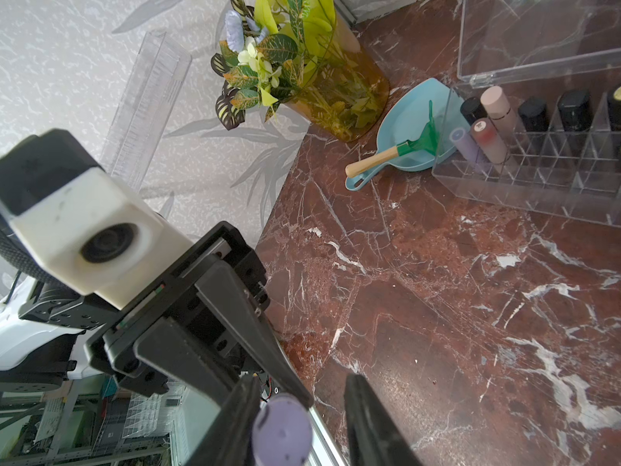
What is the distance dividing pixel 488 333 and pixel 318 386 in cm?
28.1

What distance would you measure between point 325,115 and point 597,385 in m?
0.505

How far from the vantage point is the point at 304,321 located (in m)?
0.527

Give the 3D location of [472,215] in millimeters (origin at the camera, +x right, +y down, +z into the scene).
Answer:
(207, -21, 345)

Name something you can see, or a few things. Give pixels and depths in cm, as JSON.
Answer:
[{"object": "blue dustpan", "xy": [405, 133], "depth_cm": 46.0}, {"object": "organizer", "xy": [542, 205], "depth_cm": 28.9}]

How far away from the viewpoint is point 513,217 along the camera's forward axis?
1.027 feet

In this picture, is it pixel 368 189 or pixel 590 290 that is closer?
pixel 590 290

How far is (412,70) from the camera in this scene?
1.609 ft

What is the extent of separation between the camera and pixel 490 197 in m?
0.324

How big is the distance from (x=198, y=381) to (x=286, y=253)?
0.517 m

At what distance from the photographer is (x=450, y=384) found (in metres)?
0.313

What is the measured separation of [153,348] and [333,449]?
392 mm

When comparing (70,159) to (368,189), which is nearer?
(70,159)

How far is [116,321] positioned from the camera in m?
0.141

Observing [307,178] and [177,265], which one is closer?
[177,265]

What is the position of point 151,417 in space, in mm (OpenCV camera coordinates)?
(-513, 554, 822)

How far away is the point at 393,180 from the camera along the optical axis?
455mm

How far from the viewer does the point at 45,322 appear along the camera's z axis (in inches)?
8.48
